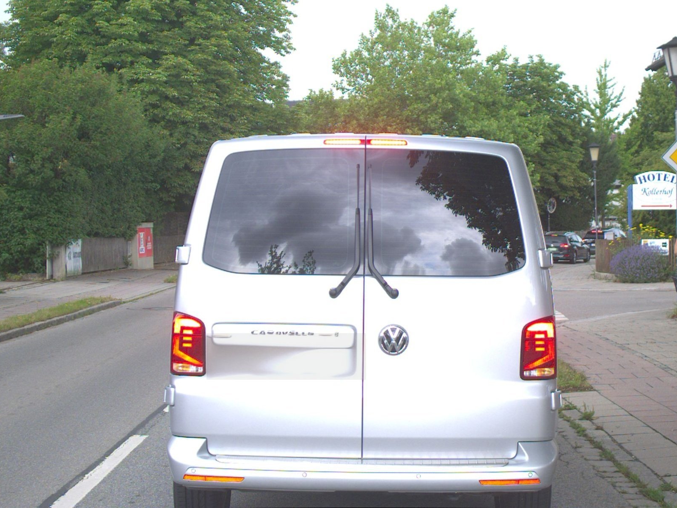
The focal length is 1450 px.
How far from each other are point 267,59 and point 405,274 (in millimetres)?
50976

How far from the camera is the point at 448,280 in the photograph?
642cm

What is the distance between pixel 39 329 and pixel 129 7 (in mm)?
31633

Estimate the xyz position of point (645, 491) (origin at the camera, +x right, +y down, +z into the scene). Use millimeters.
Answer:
(1820, 1395, 8571)

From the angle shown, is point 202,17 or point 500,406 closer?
point 500,406

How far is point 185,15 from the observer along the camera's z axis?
51109mm

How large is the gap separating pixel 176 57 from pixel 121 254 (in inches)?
354

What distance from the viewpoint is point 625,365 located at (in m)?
15.4

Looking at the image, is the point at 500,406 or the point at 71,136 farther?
the point at 71,136

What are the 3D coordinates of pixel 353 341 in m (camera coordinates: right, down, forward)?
(0.06, 0.38, 6.39)

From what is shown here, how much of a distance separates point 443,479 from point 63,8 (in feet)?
152

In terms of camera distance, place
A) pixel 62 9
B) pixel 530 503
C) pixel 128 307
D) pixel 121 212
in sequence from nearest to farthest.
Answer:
1. pixel 530 503
2. pixel 128 307
3. pixel 121 212
4. pixel 62 9

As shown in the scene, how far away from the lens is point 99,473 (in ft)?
30.0

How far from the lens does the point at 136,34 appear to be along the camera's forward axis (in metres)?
49.4

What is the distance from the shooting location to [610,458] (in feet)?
32.1

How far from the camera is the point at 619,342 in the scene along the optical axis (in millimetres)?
18229

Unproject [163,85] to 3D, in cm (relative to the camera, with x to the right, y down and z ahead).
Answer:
(-589, -563, 4883)

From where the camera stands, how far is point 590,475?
9138mm

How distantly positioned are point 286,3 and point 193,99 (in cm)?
615

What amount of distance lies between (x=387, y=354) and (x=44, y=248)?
3308cm

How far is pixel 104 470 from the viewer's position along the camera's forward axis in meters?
9.30

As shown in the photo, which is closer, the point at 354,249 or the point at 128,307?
the point at 354,249

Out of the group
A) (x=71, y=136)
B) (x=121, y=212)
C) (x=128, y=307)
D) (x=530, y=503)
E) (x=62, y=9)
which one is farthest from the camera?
(x=62, y=9)
